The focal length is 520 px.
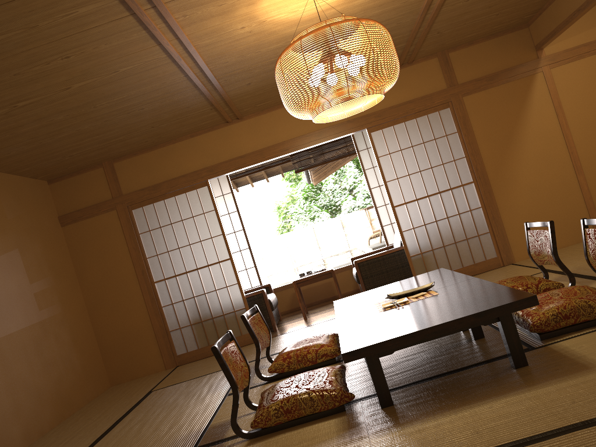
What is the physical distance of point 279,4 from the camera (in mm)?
3444

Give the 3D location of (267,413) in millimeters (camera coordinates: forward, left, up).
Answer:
(2781, 165, -968)

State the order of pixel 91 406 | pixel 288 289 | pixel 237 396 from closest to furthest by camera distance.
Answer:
pixel 237 396, pixel 91 406, pixel 288 289

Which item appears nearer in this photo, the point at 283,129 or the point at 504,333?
the point at 504,333

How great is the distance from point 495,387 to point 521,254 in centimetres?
365

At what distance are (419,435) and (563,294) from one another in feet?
4.95

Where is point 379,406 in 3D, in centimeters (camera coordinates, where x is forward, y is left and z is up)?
(271, -43, -91)

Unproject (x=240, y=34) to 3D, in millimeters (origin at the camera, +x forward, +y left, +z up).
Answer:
(3706, 416, 1435)

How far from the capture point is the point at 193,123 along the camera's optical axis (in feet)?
18.2

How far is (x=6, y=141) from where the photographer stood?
4366 millimetres

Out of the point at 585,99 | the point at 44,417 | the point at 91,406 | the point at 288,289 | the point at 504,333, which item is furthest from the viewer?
the point at 288,289

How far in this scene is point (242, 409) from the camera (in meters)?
3.43

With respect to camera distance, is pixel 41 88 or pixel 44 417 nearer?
pixel 41 88

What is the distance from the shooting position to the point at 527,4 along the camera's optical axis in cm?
509

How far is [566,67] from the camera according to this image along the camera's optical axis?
5715 mm

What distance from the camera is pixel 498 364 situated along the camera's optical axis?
2.77 meters

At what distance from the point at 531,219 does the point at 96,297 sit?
5.01 m

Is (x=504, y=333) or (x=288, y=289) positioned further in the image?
(x=288, y=289)

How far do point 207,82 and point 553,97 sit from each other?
3833 mm

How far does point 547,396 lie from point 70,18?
3051 millimetres

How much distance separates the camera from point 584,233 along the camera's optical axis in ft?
10.8

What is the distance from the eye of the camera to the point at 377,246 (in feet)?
28.0

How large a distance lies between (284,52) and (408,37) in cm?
223
